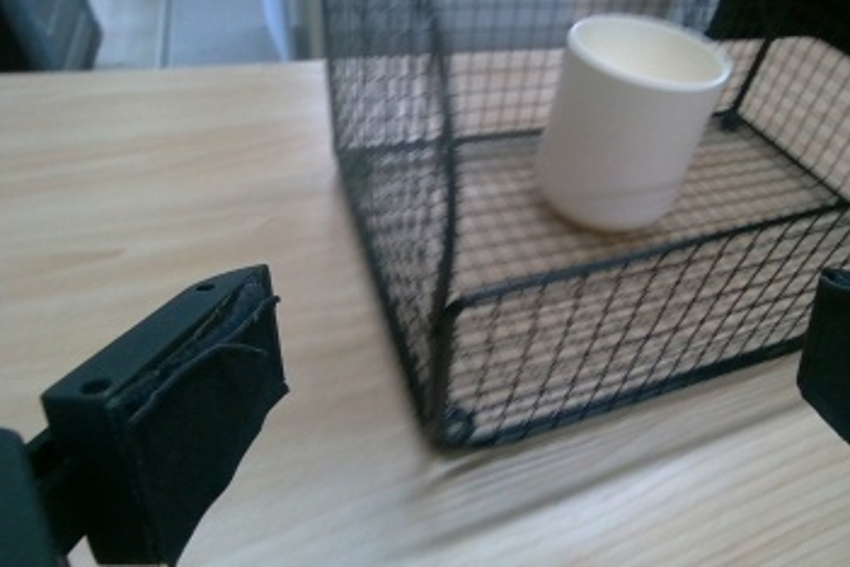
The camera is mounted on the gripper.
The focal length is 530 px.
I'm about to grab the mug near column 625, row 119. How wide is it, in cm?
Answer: Approximately 7.7 centimeters
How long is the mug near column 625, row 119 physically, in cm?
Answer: Approximately 11.9 centimeters
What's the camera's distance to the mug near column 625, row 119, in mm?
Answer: Approximately 242 millimeters
